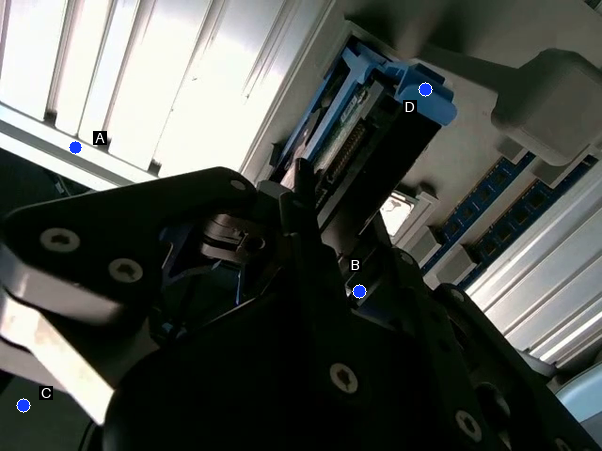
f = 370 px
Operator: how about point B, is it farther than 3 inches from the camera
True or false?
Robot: True
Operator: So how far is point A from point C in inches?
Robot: 56.0 inches
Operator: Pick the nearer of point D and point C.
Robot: Point D
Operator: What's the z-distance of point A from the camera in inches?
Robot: 11.0 inches
